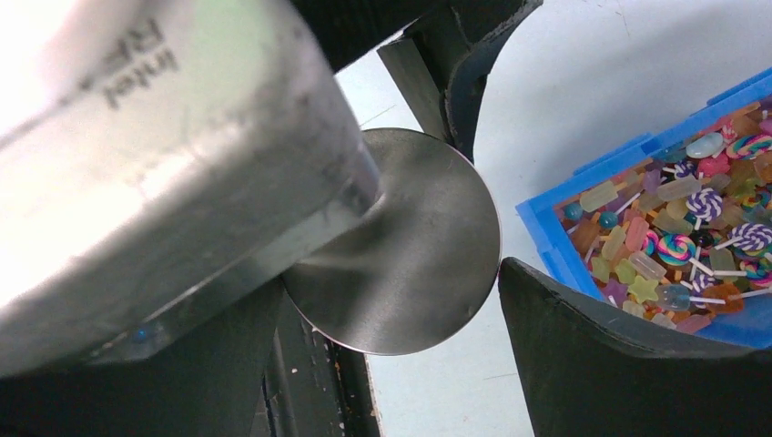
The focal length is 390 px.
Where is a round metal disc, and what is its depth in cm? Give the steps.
Location: (390, 289)
Endpoints: (349, 347), (460, 155)
Span in the image = √((460 - 349)² + (347 - 155)²) = 222 px
Physical span ≈ 7.9 cm
Distance from the camera = focal length × physical span / span in the image = 390 × 7.9 / 222 = 13.9 cm
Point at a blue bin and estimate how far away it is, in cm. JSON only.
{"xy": [744, 328], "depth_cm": 25.7}
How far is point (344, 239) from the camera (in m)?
0.14
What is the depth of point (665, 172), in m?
0.32
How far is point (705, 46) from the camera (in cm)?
37.3
